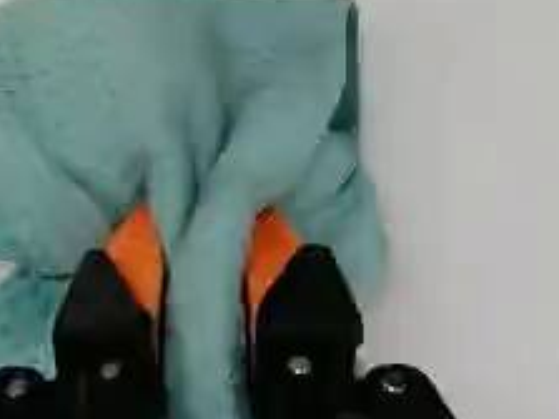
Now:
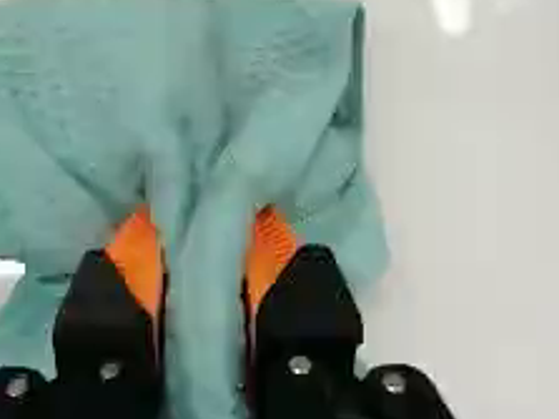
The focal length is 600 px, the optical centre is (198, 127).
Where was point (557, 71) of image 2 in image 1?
hidden
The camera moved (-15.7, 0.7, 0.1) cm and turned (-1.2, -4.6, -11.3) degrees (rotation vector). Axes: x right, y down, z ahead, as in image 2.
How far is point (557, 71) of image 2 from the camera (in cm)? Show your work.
Same point in image 1: hidden, so can't triangulate
Estimated depth ≈ 23.9 cm
